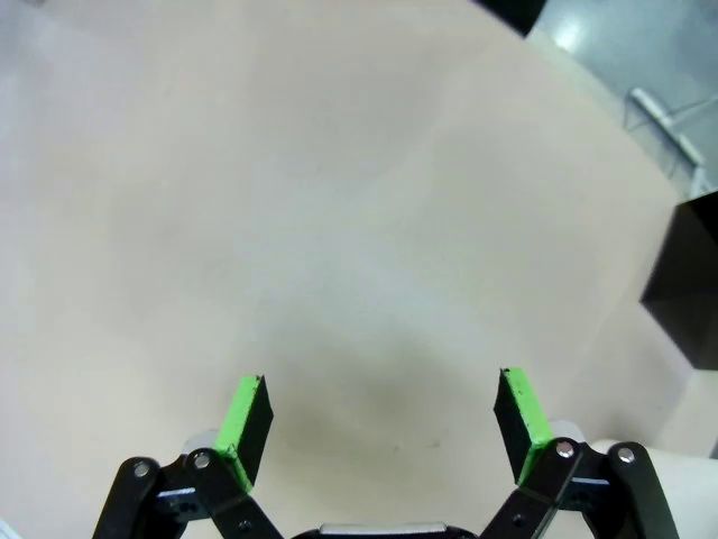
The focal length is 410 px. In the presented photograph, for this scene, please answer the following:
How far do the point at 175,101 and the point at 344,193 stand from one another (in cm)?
14.2

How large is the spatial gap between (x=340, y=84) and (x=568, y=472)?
0.889 feet

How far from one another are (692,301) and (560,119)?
178mm

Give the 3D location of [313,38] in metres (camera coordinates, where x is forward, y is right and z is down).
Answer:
(0.270, -0.034, -0.181)

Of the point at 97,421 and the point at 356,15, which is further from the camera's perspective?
the point at 356,15

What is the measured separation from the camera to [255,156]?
0.843ft

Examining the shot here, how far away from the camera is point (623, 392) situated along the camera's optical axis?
274mm

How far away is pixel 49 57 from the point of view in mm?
243

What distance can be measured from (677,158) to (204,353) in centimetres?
192.3

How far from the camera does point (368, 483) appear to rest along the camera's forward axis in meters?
0.246

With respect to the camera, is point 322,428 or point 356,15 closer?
point 322,428

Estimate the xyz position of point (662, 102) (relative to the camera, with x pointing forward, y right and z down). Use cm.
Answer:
(136.0, 137.8, -80.1)

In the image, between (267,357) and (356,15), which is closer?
(267,357)

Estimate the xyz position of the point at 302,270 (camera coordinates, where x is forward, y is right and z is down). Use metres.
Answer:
(0.254, -0.036, -0.006)

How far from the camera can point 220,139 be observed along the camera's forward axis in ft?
0.837

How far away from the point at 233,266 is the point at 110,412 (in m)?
0.133

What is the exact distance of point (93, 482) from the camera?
222mm

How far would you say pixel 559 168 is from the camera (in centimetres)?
28.4

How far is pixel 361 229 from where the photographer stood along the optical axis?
0.261 m

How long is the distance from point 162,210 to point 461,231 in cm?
20.1

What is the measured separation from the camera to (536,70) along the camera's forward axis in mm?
292
